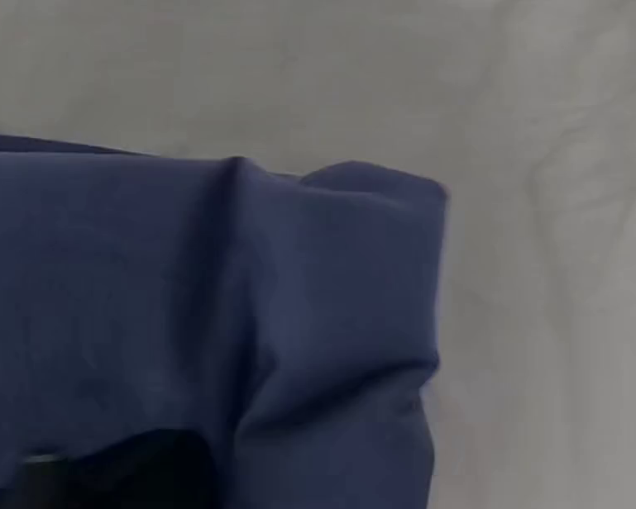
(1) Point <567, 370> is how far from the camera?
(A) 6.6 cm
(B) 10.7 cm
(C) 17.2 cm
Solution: (C) 17.2 cm
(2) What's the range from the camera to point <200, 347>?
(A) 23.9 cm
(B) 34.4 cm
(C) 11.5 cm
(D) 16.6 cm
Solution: (C) 11.5 cm
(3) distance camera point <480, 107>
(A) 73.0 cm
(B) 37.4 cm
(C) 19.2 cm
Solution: (C) 19.2 cm
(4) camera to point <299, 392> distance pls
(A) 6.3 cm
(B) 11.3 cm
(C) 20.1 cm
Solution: (B) 11.3 cm
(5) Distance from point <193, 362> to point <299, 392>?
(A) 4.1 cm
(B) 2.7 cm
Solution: (B) 2.7 cm
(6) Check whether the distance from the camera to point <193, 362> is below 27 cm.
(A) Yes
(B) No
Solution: (A) Yes
